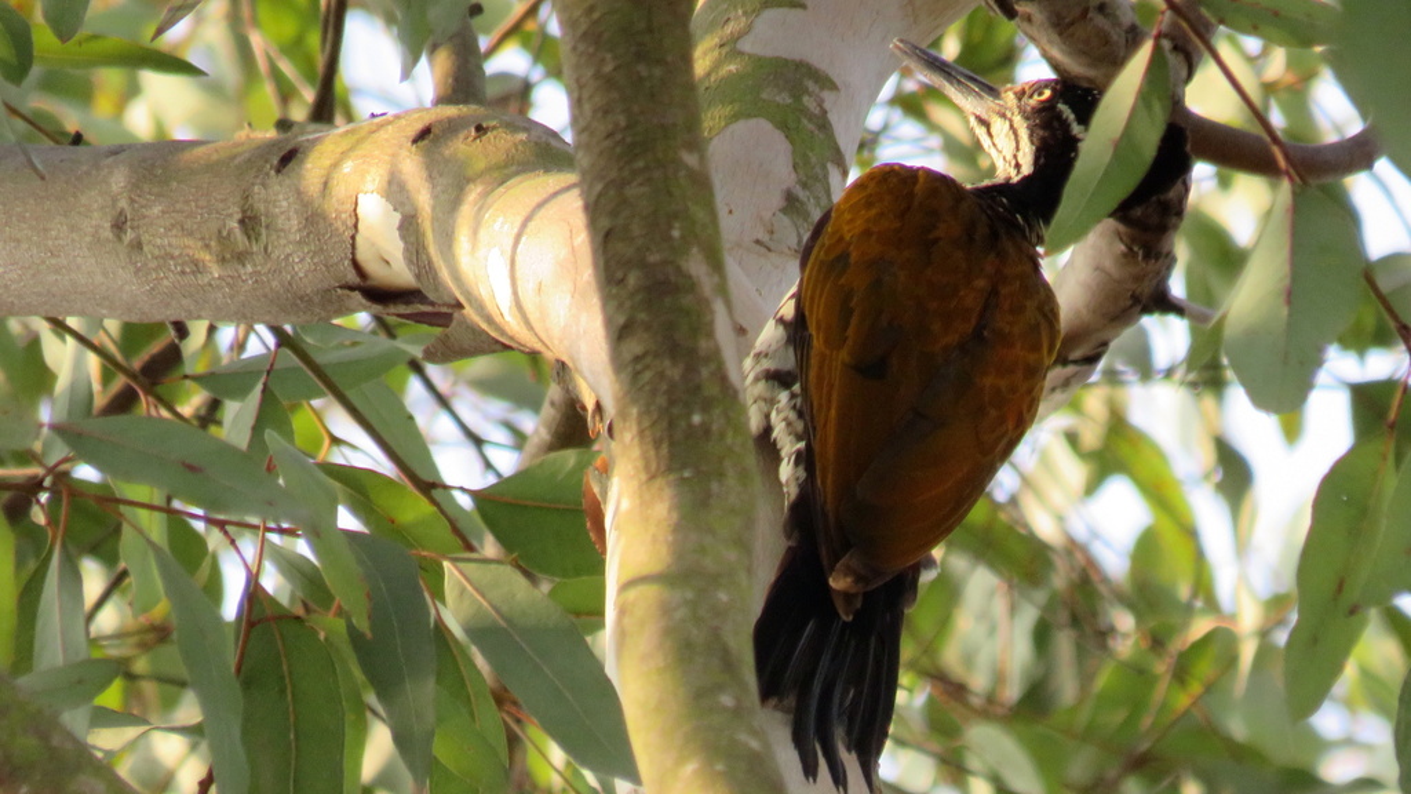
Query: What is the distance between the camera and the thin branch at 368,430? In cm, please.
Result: around 86.9 centimeters
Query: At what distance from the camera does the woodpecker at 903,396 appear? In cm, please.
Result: around 79.6 centimeters
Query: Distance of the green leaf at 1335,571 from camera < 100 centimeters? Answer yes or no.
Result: yes
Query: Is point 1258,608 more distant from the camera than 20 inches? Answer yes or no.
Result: yes
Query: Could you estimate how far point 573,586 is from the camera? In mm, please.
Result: around 831 millimeters
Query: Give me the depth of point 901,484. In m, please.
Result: around 0.770 meters
